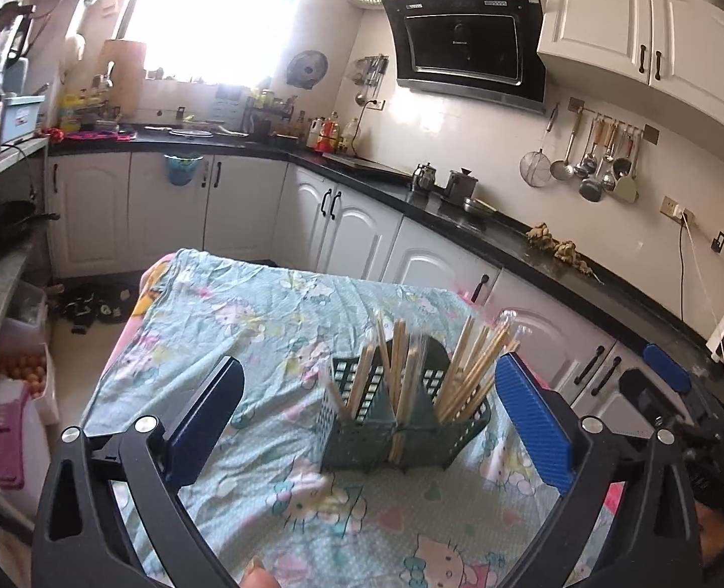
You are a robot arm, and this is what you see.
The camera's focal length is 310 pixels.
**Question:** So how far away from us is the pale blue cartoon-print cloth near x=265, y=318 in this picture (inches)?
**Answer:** 20.8

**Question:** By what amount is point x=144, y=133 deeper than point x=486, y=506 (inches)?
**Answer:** 30.5

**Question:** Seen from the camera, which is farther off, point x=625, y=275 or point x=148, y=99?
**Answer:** point x=148, y=99

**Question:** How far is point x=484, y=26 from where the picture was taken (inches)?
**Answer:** 34.8

